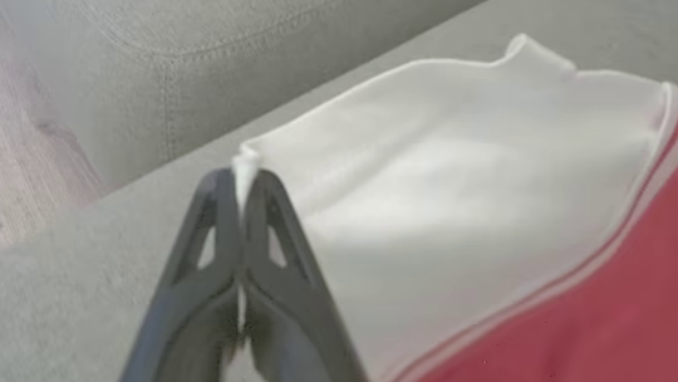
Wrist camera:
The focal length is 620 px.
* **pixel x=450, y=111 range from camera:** 15.4 cm.
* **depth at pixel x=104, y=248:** 27.4 cm.
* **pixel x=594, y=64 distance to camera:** 33.6 cm.
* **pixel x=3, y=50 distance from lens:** 100.0 cm.
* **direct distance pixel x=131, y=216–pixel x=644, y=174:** 21.8 cm.
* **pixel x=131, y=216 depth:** 29.2 cm.
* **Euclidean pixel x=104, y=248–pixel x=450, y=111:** 18.7 cm.
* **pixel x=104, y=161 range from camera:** 52.0 cm.
